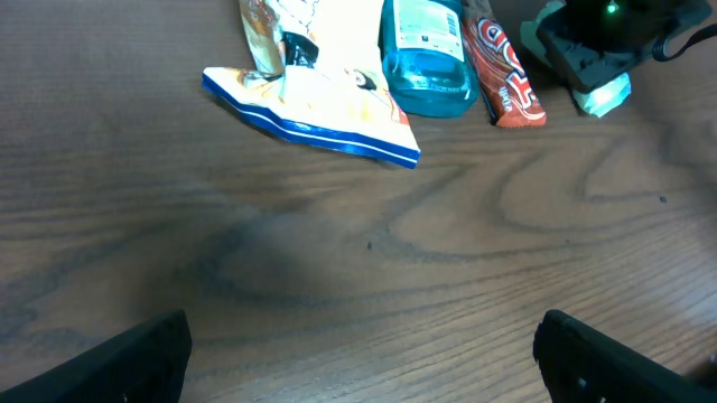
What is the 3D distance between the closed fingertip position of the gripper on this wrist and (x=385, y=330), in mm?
136

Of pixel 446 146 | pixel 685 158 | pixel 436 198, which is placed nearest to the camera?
pixel 436 198

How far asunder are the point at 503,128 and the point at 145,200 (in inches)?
11.01

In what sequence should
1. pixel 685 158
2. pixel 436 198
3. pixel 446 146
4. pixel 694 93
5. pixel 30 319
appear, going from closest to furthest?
pixel 30 319 → pixel 436 198 → pixel 446 146 → pixel 685 158 → pixel 694 93

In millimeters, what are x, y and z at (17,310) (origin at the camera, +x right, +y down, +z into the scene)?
(-166, 53, 175)

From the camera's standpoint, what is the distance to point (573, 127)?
0.344 meters

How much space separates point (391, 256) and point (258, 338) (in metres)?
0.096

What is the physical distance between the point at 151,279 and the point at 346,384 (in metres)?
0.122

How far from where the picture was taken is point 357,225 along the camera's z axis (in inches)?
9.57

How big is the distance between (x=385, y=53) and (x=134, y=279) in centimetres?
22.6

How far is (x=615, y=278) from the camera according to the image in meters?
0.290

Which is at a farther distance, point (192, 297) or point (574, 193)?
point (574, 193)

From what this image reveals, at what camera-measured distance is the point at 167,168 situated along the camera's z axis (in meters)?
0.220

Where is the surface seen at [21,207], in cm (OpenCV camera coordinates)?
(-18.0, 0.3, 19.1)

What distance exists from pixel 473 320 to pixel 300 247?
0.124 metres

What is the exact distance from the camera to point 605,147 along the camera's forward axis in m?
0.347

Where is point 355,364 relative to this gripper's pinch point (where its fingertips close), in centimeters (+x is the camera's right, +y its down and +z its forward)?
(-0.2, 6.0, 11.5)

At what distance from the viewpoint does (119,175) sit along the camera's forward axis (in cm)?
21.1

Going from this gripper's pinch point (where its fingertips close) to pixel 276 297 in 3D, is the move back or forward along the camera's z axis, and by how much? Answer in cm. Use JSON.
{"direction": "forward", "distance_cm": 11.6}

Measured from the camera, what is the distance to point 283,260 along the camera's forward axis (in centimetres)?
22.1

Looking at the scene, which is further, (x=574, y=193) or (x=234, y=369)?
(x=574, y=193)

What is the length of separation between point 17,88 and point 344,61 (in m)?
0.195

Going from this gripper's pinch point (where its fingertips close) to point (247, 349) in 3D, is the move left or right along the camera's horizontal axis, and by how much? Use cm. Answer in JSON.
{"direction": "left", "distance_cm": 6.1}

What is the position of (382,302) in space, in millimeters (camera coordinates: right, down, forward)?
(13, 63, 228)

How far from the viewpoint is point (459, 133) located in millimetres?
301

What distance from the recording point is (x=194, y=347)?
0.624 feet

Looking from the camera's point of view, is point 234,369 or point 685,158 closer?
point 234,369
